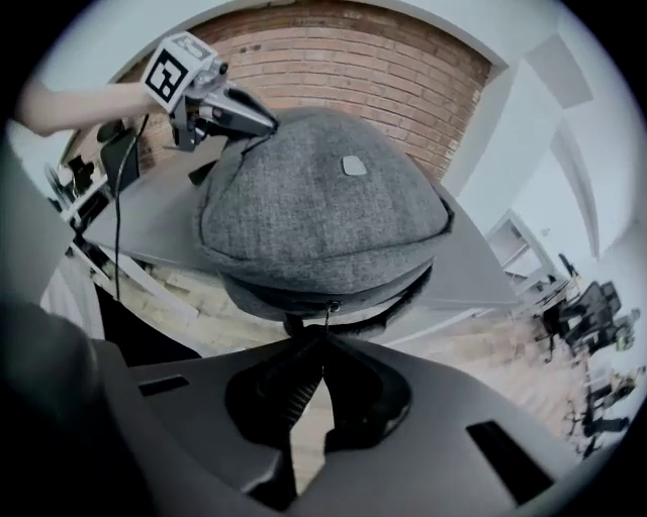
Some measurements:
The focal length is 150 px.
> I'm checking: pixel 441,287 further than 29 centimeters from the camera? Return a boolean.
false
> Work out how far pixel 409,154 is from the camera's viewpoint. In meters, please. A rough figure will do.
0.66 meters or so.
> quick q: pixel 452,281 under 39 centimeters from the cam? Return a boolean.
true
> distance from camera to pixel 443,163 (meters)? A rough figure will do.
Pixel 443,163 sits about 0.64 meters away.
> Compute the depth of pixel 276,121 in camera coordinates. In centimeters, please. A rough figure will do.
The camera is 17 centimeters from pixel 276,121.
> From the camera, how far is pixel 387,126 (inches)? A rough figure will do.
That's 22 inches.
